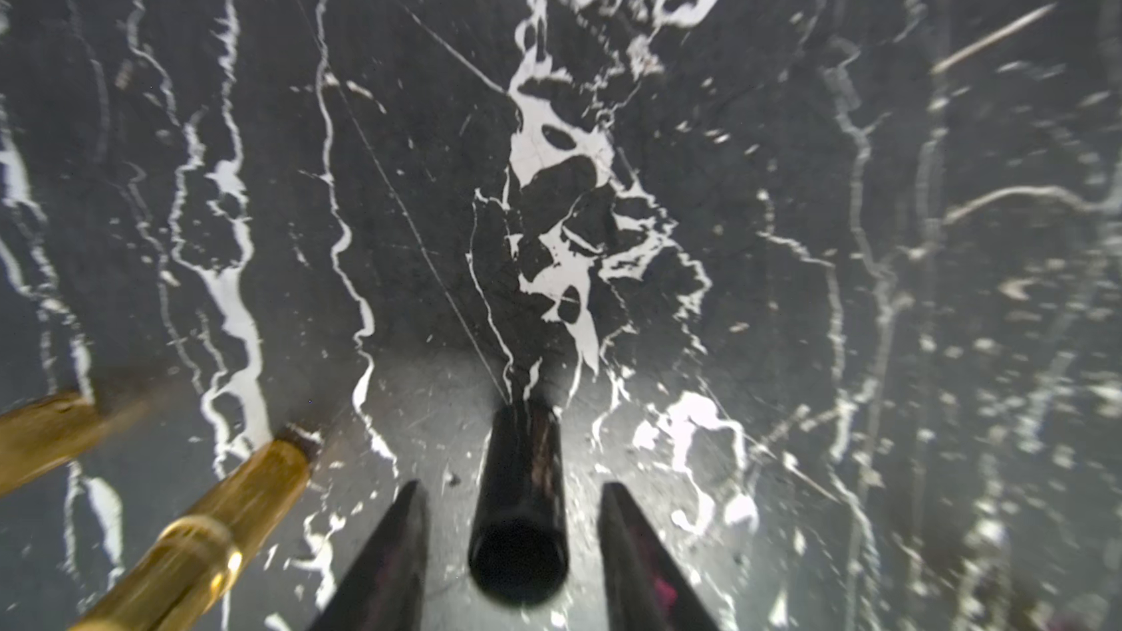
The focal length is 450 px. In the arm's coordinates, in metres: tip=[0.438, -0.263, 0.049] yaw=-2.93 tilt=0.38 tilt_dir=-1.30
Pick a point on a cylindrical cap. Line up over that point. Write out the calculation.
Cylindrical cap: pixel (519, 510)
Spot straight below the gripper: (519, 508)
Error right in the picture ≈ 0.001 m
Error up in the picture ≈ 0.004 m
Picture right, in the arm's axes = (cos(yaw), sin(yaw)) = (cos(-2.93), sin(-2.93)) = (-0.978, -0.210)
Picture up, in the arm's axes = (-sin(yaw), cos(yaw)) = (0.210, -0.978)
Move = error right × picture right + error up × picture up = 0.001 × (-0.978, -0.210) + 0.004 × (0.210, -0.978) = (0.000, -0.004) m
New position = tip + move = (0.438, -0.263) + (0.000, -0.004) = (0.438, -0.267) m
Length of the move = √(0.000² + (-0.004)²) = 0.004 m
Lined up to begin with (within 0.02 m)? 0.004 < 0.02, so yes
